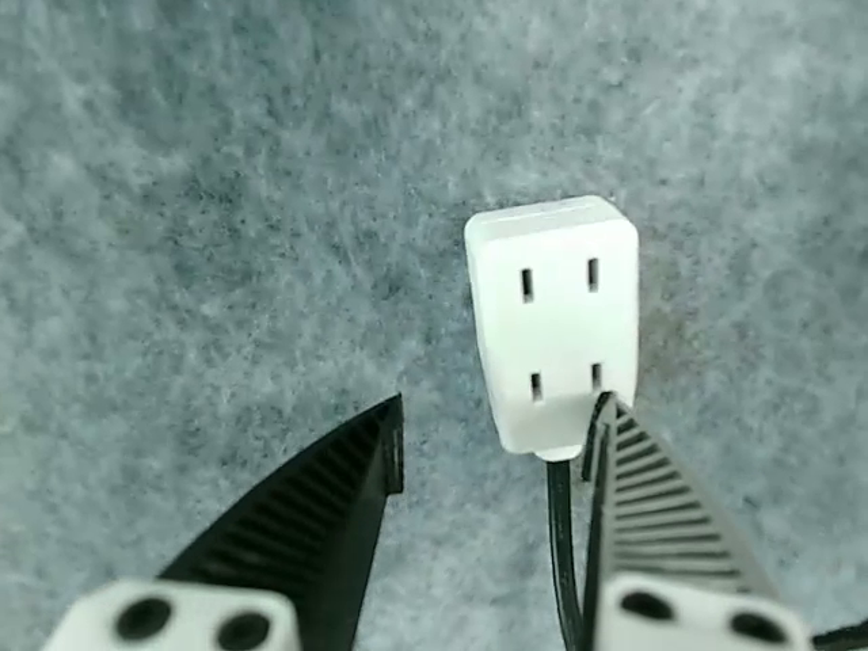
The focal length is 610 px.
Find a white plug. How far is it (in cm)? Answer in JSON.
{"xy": [552, 265], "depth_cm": 10.9}
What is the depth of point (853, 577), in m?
0.161
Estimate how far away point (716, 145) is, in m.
0.116
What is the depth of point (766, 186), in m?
0.119
